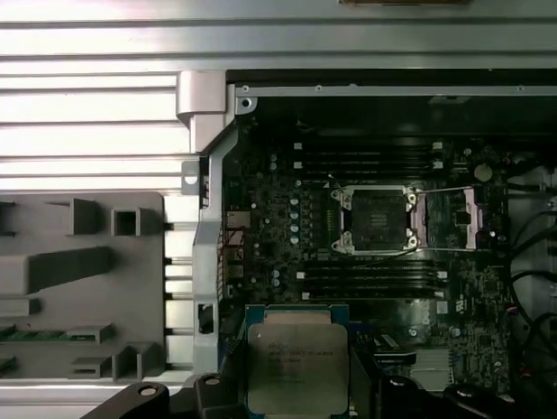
Could you estimate how far the point at column 372, row 114 is from the camera? In centimeters, please. Answer in a sentence.
Answer:
The point at column 372, row 114 sits 31.5 cm from the camera.
How far is the cpu at column 296, row 367 away from the point at column 199, row 288? In centimeters, please. Answer in a sentence.
Answer:
Taking depth into account, the cpu at column 296, row 367 and the point at column 199, row 288 are 10.6 cm apart.
Depth estimate for the cpu at column 296, row 367, please. In centimeters, please. Answer in a sentence.
Answer:
The cpu at column 296, row 367 sits 15.0 cm from the camera.
Who is nearer to the camera, the point at column 434, row 182 or the point at column 199, row 288? Answer in a sentence.
Answer:
From the camera's viewpoint, the closer of the point at column 434, row 182 and the point at column 199, row 288 is the point at column 199, row 288.
Quick one: the point at column 123, row 399 nearer the lens than the point at column 54, row 353? Reply YES or NO.
Answer:
YES
Which is closer to where the photo was taken from, the point at column 163, row 228 or the point at column 229, row 305? Answer in a sentence.
Answer:
For the point at column 163, row 228 versus the point at column 229, row 305, closer to the camera is the point at column 229, row 305.
distance from the point at column 163, row 228 to the point at column 372, row 114? In centimeters, please. Answer in a sentence.
Answer:
The distance from the point at column 163, row 228 to the point at column 372, row 114 is 25.5 cm.
Kindly provide the distance between the point at column 54, row 353 and the point at column 229, row 305. In centimeters, please. Answer in a sentence.
Answer:
The vector from the point at column 54, row 353 to the point at column 229, row 305 has a length of 22.0 cm.
